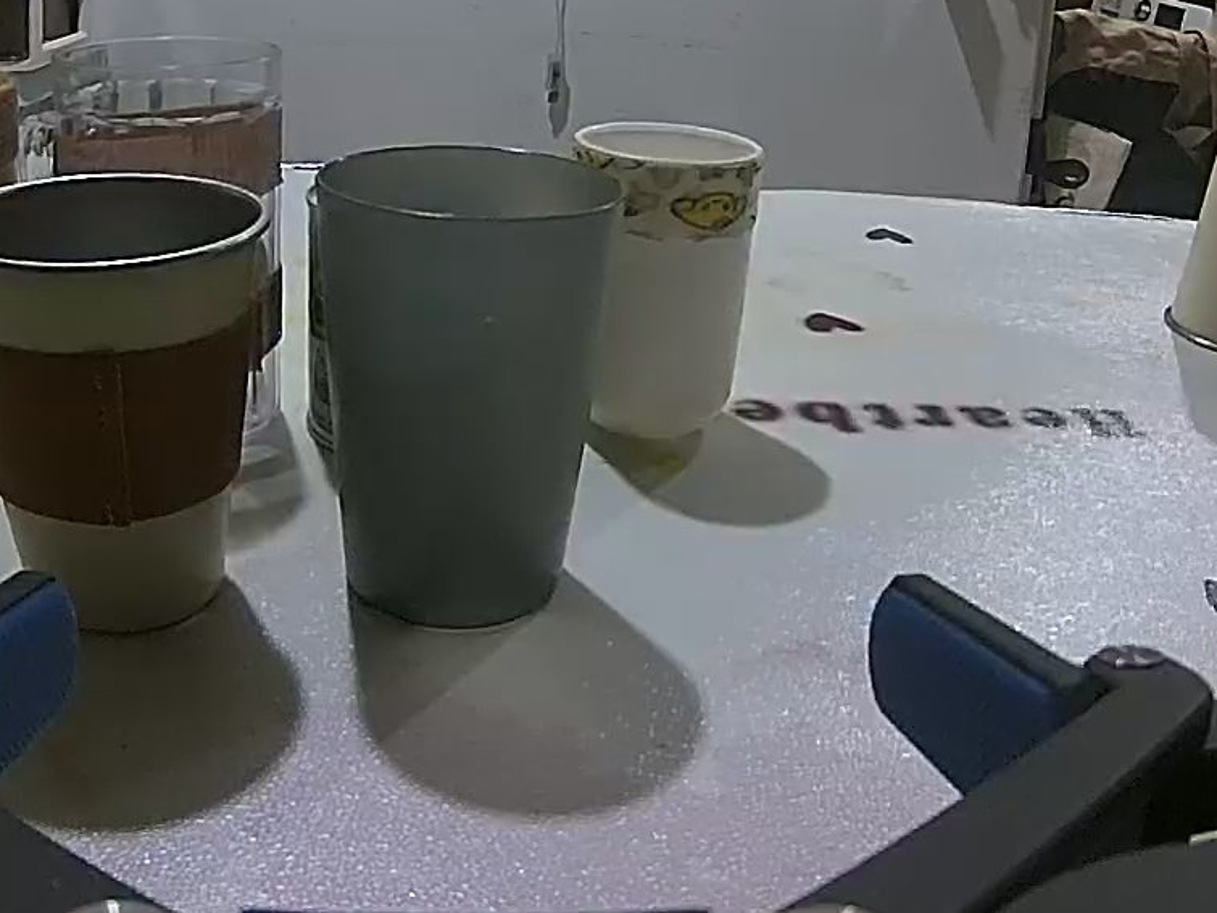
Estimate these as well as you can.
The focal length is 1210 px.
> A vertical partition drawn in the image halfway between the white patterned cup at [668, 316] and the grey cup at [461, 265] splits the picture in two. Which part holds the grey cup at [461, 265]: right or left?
left
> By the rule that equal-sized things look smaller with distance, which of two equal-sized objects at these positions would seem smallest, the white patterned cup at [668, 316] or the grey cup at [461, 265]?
the white patterned cup
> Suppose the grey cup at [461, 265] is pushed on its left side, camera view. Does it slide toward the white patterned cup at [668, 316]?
yes
